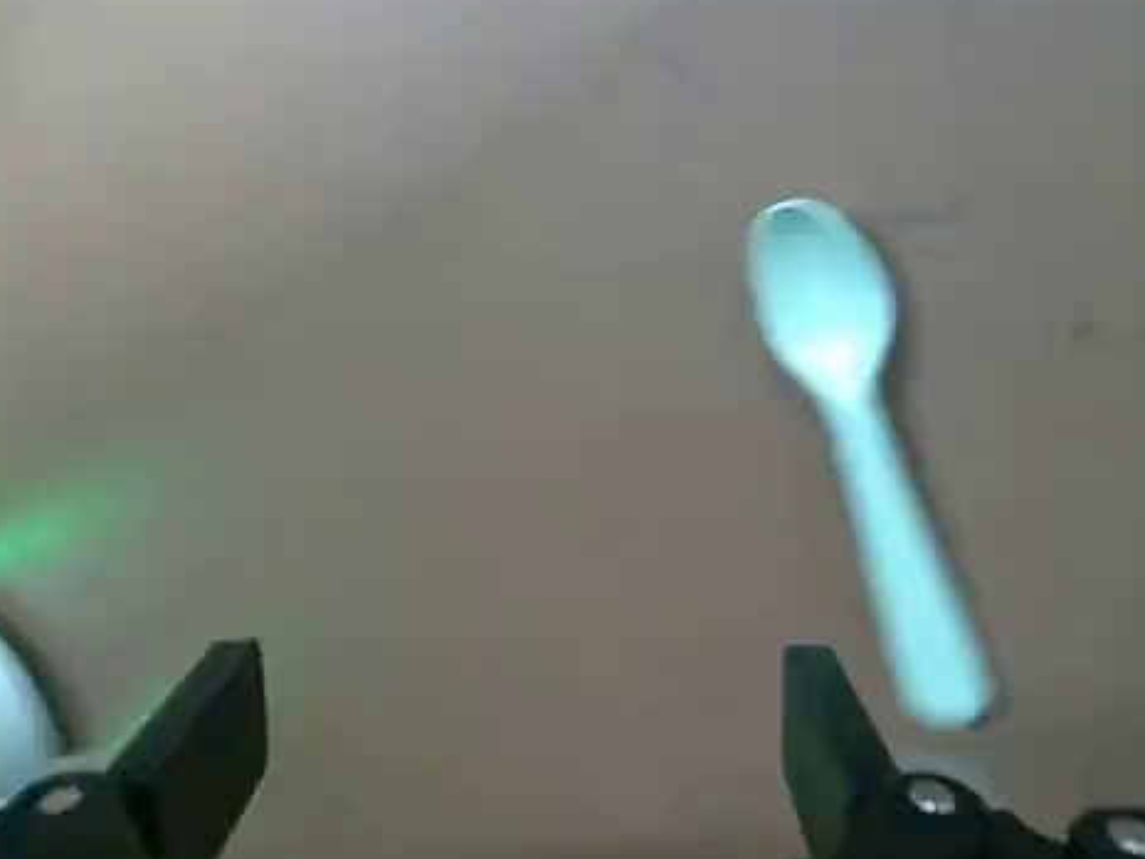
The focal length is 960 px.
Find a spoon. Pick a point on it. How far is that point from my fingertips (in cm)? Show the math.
Where the fingertips would meet: at (530, 660), depth ≈ 15.6 cm
Spoon: at (862, 443), depth ≈ 26.3 cm
Ahead = object depth − fingertip depth = 26.3 − 15.6 = 10.7 cm
Right of the fingertips ≈ 8.6 cm
Down from the fingertips ≈ -2.2 cm
Distance = √(ahead² + right² + down²) = √(10.7² + 8.6² + (-2.2)²) = 13.9 cm
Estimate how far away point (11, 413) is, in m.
0.482
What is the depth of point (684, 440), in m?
0.296
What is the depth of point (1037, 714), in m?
0.267
